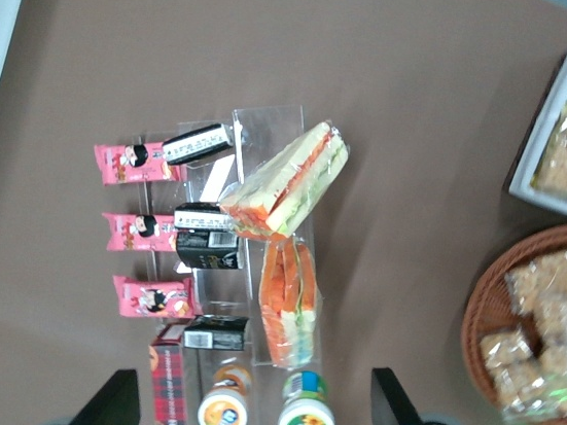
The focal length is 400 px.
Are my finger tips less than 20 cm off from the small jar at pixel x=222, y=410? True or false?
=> false
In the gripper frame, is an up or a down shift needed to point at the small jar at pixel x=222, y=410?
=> down
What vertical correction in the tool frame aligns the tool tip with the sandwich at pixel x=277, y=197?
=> up 6.3 cm
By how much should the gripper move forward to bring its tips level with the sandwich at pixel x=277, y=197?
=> about 18.7 cm
